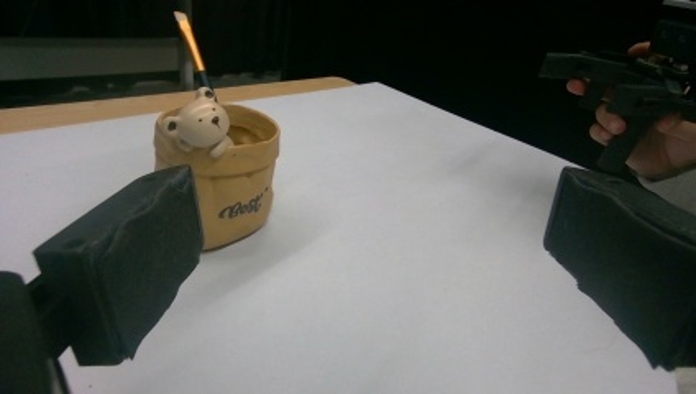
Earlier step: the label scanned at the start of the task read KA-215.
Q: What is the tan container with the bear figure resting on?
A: On the white tabletop surface
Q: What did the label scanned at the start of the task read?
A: It read KA-215
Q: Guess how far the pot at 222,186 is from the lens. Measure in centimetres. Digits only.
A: 21.8
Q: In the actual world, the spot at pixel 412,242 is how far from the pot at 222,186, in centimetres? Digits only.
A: 16.2
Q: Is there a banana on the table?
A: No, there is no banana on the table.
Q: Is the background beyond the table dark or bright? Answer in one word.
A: Dark
